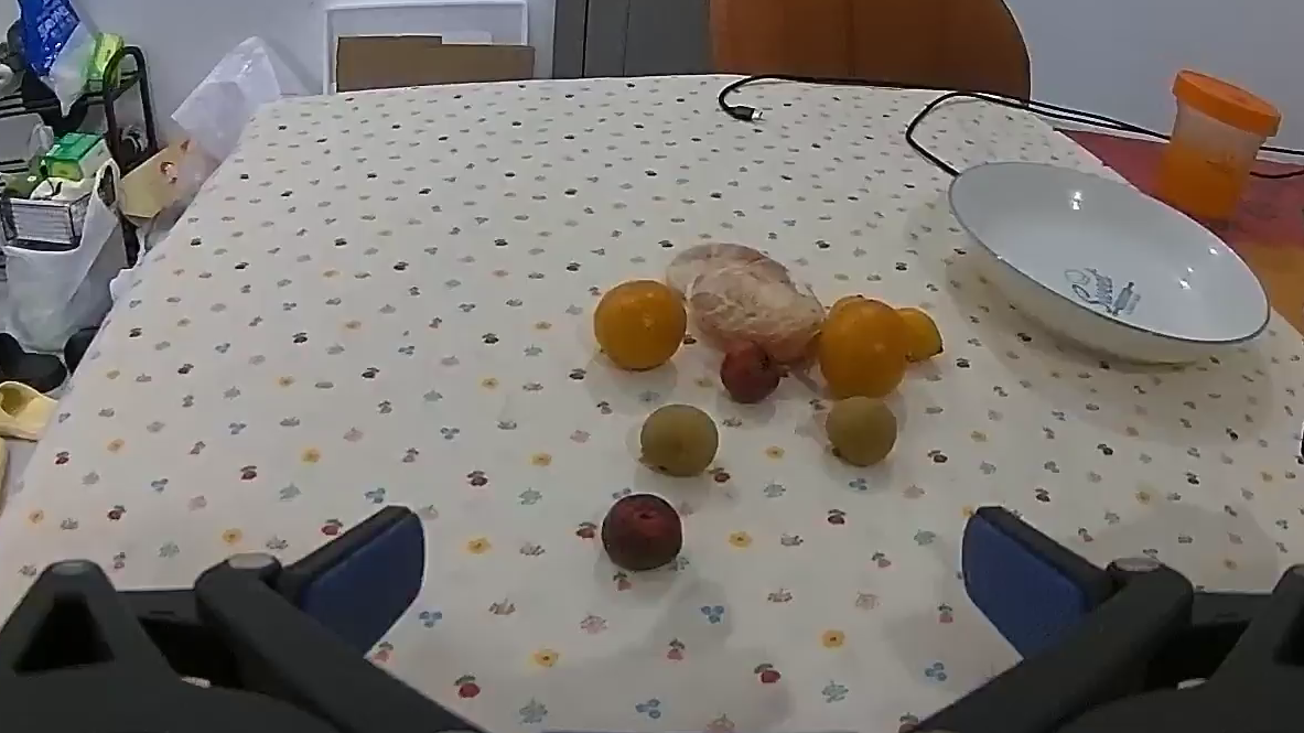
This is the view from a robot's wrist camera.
Picture-wise, does getting the plate at [1101, 262] to the red fruit at [642, 530] require moving it down or up? Down
Relative to the camera, is the plate at [1101, 262] closer or farther than the red fruit at [642, 530]? Farther
Which way along the image's horizontal axis does the red fruit at [642, 530] need to go to meet the plate at [1101, 262]? Reply with left or right. Right
Is the red fruit at [642, 530] narrow enough for fingers limited to a 1 cm opening? Answer yes or no. No
